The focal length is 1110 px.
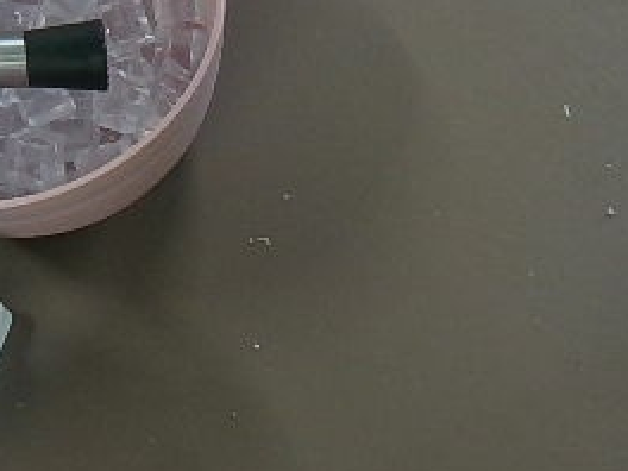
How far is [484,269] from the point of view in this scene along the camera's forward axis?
0.530 m

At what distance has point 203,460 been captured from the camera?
1.637ft

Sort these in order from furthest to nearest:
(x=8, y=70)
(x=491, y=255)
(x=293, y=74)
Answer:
1. (x=293, y=74)
2. (x=491, y=255)
3. (x=8, y=70)

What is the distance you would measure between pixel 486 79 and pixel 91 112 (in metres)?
0.202

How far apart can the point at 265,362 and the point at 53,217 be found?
0.118 meters

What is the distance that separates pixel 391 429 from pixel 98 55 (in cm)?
21.2

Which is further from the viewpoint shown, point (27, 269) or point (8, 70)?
point (27, 269)

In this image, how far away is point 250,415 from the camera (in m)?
0.507

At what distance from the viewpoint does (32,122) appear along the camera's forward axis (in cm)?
52.2

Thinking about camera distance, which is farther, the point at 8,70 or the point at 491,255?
the point at 491,255

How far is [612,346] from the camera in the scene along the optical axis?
50.7 cm

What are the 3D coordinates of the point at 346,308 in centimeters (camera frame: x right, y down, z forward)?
(1.5, 3.5, 52.7)

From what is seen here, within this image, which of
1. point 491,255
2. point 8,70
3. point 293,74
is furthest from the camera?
point 293,74

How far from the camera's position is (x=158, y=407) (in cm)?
51.2

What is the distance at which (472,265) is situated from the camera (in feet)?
1.743

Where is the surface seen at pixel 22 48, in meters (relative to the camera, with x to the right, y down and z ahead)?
(-0.126, -0.081, 0.483)

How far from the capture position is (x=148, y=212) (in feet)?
1.834

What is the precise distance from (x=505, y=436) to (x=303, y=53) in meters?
0.231

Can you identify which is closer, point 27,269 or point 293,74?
point 27,269

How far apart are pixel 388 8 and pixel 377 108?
63 millimetres

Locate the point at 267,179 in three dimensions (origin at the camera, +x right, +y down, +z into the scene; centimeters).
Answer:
(-2.3, -2.8, 56.2)

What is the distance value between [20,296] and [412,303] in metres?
0.193

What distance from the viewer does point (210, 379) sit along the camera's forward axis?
0.516m
